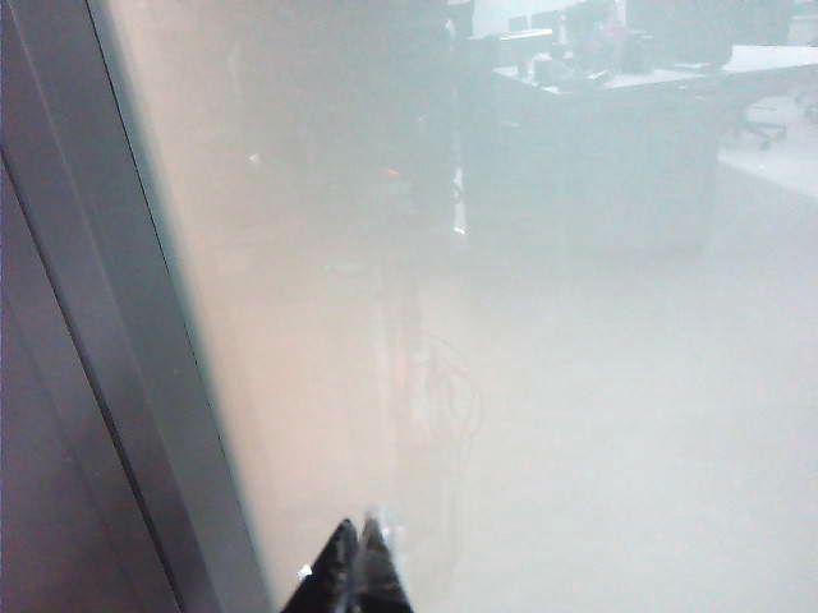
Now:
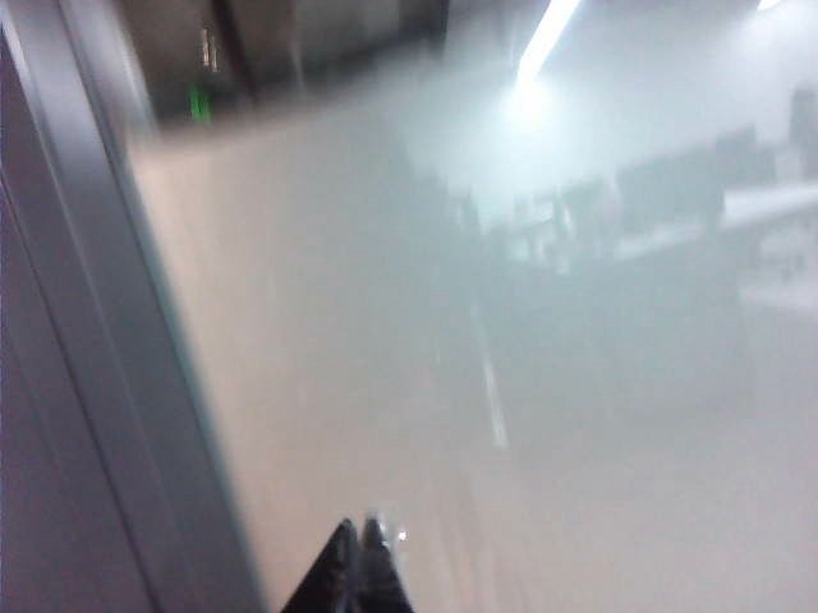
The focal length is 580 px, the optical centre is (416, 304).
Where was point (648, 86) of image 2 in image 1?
out of view
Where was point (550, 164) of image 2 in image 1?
out of view
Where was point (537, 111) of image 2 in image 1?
out of view
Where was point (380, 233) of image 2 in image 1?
out of view
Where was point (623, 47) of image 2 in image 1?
out of view
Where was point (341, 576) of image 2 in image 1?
on the gripper
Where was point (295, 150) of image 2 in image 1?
out of view
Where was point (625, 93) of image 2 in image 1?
out of view
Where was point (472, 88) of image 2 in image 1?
out of view
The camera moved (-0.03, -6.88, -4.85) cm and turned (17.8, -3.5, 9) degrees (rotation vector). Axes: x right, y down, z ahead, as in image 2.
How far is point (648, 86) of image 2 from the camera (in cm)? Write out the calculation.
Same point in image 1: out of view, so can't triangulate
Depth by eye ≈ 42.7 cm
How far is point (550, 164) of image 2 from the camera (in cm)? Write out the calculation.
Same point in image 1: out of view, so can't triangulate
Depth by eye ≈ 42.7 cm
